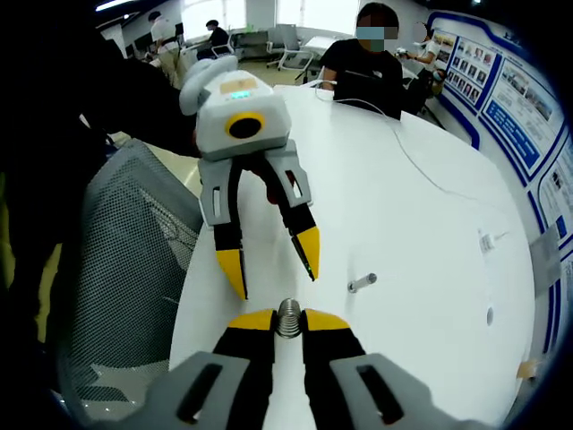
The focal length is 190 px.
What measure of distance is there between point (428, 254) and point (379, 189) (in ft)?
0.487

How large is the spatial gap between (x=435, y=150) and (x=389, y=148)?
0.207 meters

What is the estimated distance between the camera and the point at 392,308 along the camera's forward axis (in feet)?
0.706

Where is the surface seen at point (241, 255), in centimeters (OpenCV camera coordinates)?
(-4.1, 2.9, 15.4)

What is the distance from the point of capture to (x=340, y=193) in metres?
0.304

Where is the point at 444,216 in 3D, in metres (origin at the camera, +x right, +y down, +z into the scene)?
(0.322, -0.011, 0.296)

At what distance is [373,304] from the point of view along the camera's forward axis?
0.219m

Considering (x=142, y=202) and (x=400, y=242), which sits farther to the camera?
(x=400, y=242)

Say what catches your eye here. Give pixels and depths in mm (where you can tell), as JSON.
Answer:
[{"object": "mesh chair", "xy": [117, 270]}, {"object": "pin", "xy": [363, 283], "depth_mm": 192}, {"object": "spring", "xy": [286, 317], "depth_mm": 104}]

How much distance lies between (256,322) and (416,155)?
1.653 feet

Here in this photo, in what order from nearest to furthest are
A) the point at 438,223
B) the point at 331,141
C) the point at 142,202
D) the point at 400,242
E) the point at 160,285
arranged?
1. the point at 142,202
2. the point at 160,285
3. the point at 400,242
4. the point at 438,223
5. the point at 331,141

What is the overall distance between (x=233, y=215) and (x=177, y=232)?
157 mm

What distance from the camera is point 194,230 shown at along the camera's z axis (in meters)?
0.281

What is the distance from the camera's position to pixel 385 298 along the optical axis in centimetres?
22.3

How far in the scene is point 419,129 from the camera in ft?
1.520

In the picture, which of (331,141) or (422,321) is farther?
(331,141)

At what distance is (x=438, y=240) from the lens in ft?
0.883

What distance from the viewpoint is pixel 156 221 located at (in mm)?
216
